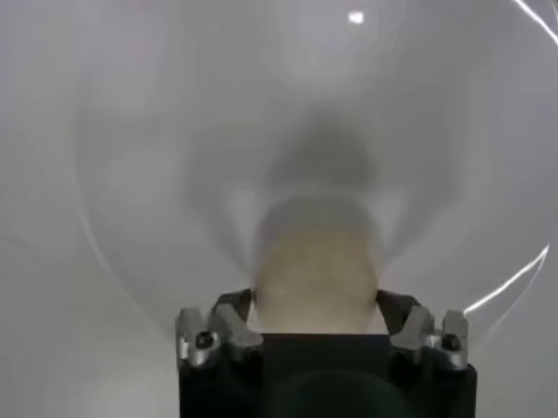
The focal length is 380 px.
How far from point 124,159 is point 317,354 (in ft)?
0.546

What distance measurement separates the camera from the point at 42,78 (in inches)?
9.69

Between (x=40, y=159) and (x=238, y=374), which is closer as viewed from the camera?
(x=238, y=374)

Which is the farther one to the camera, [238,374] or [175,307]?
[175,307]

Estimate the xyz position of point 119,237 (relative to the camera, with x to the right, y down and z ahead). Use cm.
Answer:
(-10.2, 1.9, 24.7)

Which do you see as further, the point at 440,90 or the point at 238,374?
the point at 440,90

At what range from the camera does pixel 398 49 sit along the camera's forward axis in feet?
0.802

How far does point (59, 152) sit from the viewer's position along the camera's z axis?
0.249m

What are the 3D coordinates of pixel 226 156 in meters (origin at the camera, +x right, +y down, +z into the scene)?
(-0.034, -0.034, 0.247)

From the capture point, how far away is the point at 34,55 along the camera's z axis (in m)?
0.245

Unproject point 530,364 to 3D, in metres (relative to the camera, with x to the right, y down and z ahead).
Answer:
(0.185, 0.114, 0.265)

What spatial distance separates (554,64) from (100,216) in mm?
311

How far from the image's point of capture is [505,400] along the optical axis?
0.269 m

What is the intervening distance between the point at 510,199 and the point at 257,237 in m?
0.177

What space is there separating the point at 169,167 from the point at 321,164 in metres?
0.097

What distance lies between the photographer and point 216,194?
24.8 centimetres

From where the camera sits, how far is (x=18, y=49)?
0.803ft

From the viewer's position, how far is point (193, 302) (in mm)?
250

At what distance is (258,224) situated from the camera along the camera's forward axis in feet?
0.822

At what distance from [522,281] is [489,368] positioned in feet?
0.223

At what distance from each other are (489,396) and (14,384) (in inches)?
13.11
